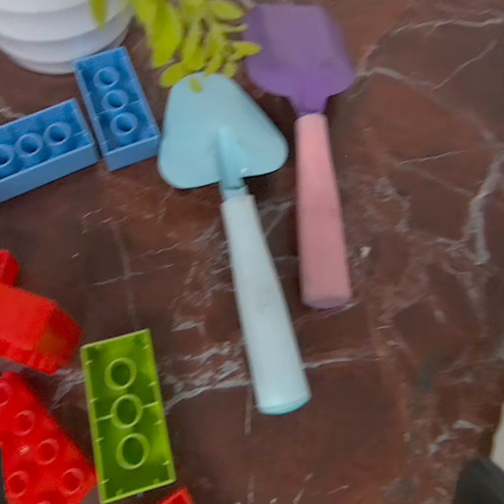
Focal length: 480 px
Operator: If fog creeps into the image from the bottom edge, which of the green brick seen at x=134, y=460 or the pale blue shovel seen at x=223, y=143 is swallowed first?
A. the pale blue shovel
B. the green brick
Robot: B. the green brick
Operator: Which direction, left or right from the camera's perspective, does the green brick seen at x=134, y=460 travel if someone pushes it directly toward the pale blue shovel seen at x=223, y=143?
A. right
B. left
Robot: A. right
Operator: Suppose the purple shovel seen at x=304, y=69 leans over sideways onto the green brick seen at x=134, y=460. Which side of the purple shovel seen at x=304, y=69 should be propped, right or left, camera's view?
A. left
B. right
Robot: A. left
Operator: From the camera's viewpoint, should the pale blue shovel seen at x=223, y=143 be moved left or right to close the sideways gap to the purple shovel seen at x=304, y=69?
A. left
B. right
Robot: B. right
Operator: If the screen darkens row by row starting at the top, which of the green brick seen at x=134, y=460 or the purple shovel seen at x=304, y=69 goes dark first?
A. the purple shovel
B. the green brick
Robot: A. the purple shovel
